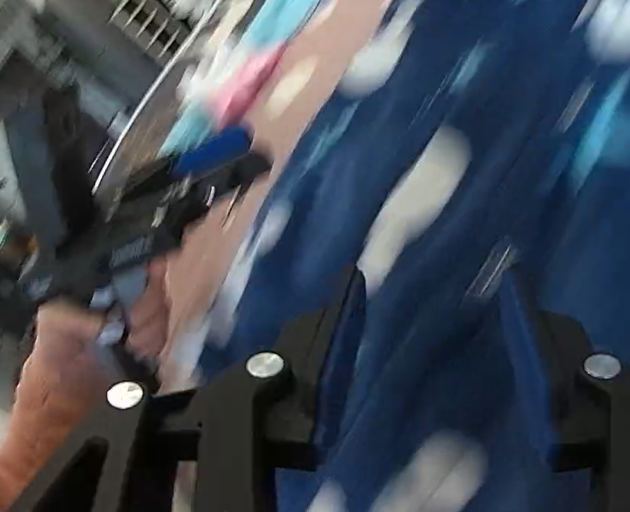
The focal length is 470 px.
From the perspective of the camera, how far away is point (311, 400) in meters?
0.084

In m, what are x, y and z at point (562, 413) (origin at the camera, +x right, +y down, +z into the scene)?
(0.040, 0.029, 0.070)

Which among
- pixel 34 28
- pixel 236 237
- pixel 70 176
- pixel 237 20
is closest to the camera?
pixel 70 176

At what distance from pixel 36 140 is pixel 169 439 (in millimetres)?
204

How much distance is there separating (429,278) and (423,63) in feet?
0.543

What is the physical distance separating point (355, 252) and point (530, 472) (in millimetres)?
143

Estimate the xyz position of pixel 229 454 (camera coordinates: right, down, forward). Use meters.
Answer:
(-0.015, 0.031, 0.070)

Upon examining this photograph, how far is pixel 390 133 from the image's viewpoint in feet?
0.913

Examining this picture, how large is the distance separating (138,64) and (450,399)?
448.8 cm

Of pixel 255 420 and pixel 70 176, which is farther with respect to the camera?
pixel 70 176

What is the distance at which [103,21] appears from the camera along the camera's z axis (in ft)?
11.995

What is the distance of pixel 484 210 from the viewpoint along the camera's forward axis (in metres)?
0.196

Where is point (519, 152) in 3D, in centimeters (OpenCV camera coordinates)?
(9.2, -4.6, 19.5)

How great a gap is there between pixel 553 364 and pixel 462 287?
10.9cm

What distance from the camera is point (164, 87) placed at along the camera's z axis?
0.869 m

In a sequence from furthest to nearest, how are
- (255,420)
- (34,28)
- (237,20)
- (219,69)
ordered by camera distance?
(34,28)
(237,20)
(219,69)
(255,420)

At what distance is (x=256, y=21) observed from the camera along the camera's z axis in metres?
0.754

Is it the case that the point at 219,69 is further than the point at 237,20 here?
No

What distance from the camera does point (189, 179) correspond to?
0.302 m

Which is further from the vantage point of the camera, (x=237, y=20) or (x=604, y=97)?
(x=237, y=20)

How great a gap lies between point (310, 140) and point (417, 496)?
0.256 m

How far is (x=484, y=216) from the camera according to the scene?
0.639 ft

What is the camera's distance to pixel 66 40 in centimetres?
373.8
